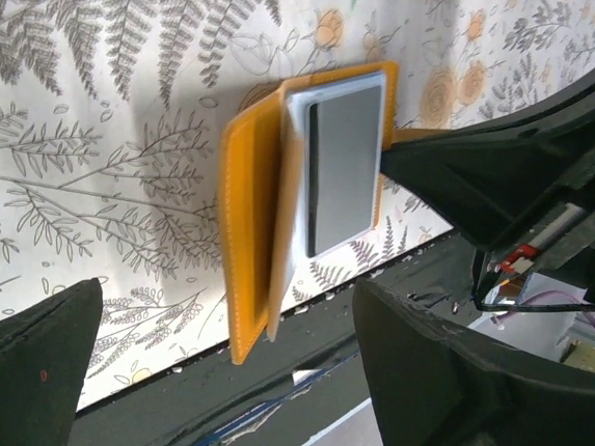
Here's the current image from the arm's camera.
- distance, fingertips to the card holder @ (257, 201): 1.9 in
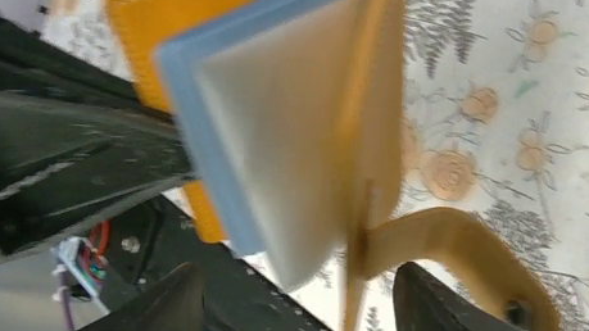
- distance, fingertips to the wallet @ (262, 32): 2.5 in
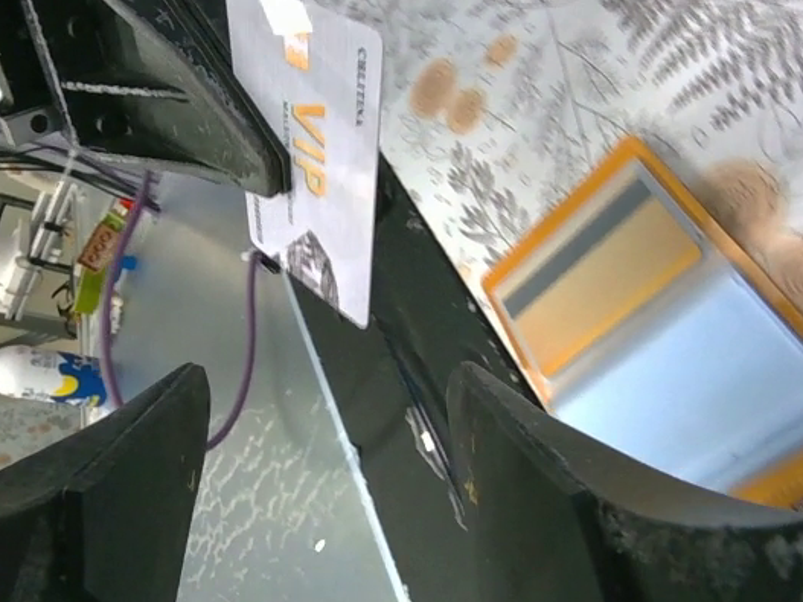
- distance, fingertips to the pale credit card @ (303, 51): 2.9 in
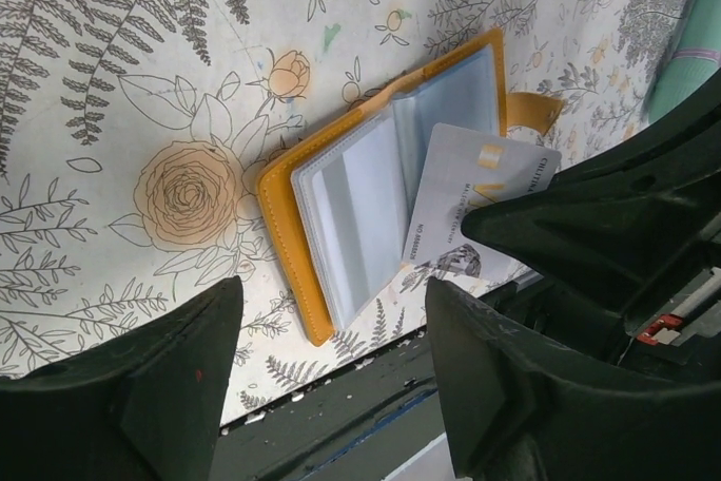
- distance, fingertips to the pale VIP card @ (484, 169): 3.7 in
